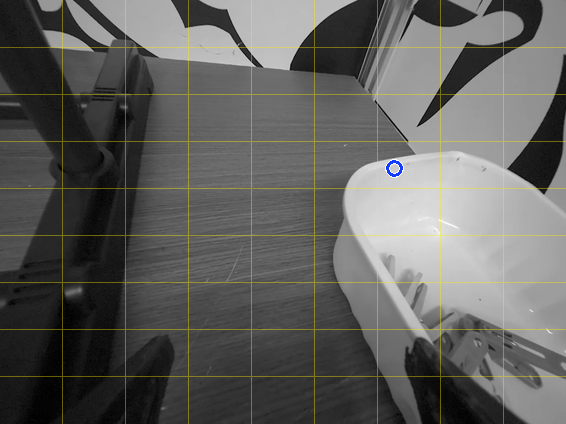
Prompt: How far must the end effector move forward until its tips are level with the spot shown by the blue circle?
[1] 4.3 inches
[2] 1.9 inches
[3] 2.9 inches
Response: [1] 4.3 inches

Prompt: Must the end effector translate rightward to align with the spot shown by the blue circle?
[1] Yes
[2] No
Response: [1] Yes

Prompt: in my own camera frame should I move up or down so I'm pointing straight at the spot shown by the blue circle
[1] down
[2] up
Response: [2] up

